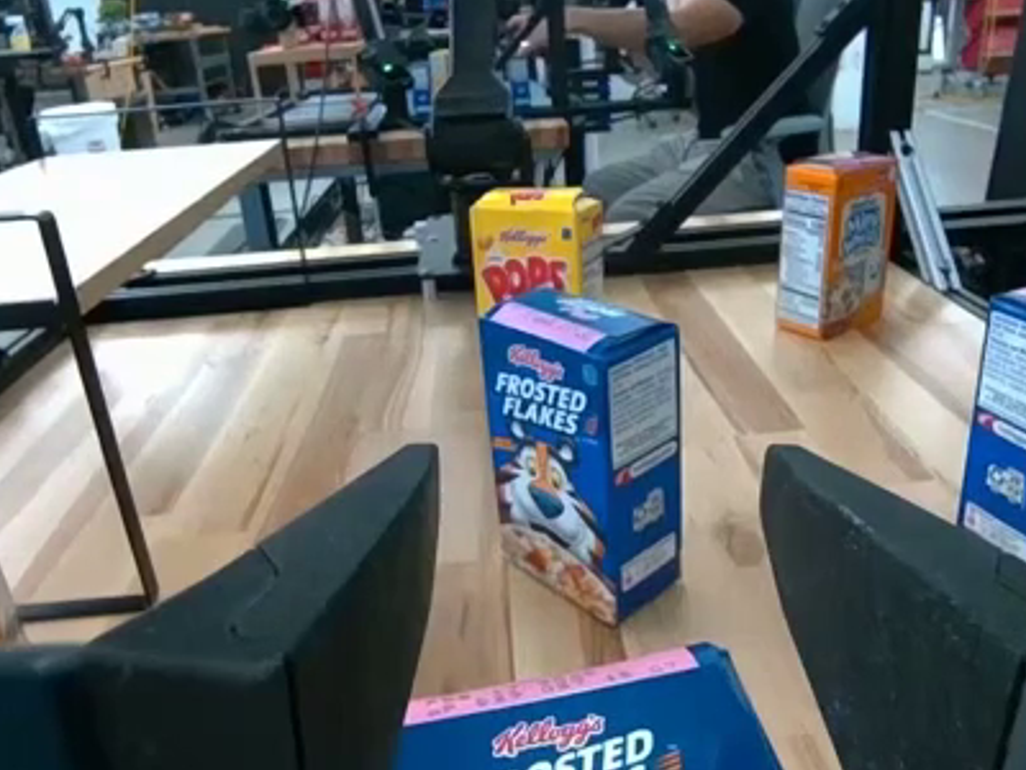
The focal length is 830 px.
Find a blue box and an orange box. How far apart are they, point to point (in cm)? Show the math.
Blue box: pixel (642, 727), depth ≈ 13.7 cm
Orange box: pixel (842, 188), depth ≈ 55.4 cm
Gap across the image ≈ 25.0 cm
Depth gap = 55.4 − 13.7 = 41.7 cm
Total distance = √(gap across the image² + depth gap²) = √(25.0² + 41.7²) = 48.6 cm
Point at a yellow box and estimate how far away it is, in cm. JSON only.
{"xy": [534, 227], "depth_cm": 45.8}
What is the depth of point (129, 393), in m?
0.596
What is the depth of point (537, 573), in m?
0.369
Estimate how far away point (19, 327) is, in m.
0.318
